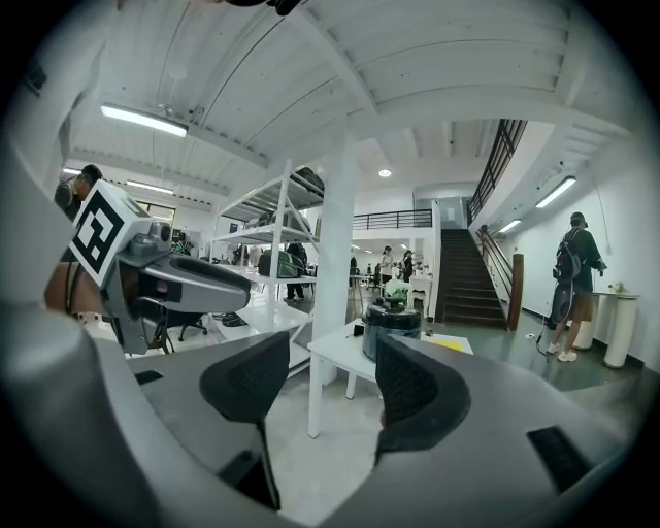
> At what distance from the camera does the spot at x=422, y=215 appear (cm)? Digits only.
645.9
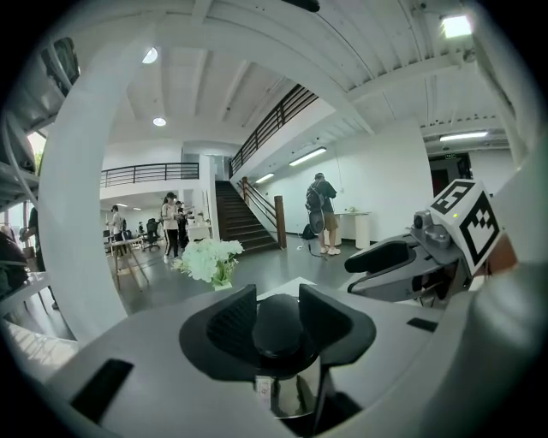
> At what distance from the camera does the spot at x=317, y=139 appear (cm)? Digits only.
281.3
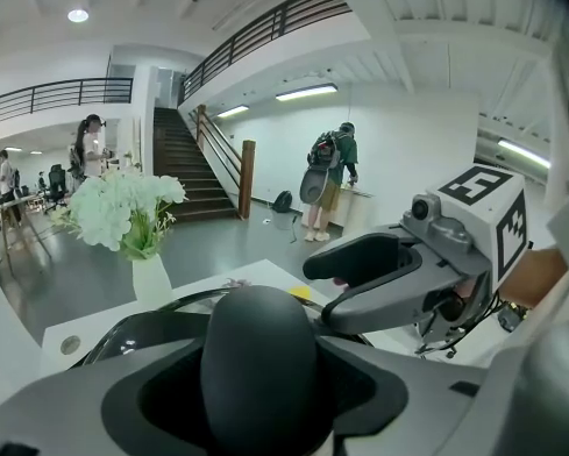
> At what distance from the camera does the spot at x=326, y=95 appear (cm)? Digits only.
297.5
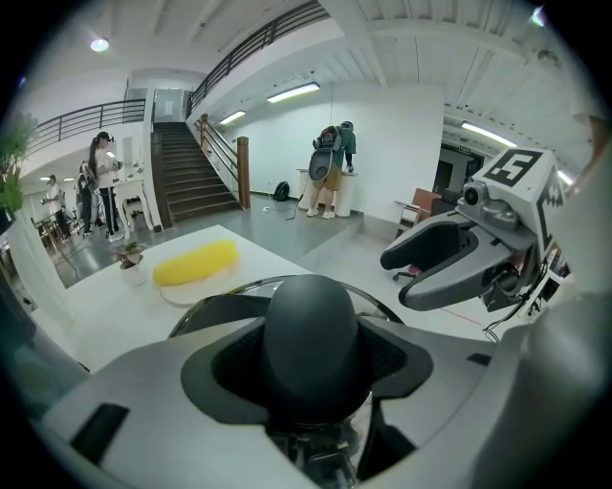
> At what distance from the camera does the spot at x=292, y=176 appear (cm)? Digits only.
318.1
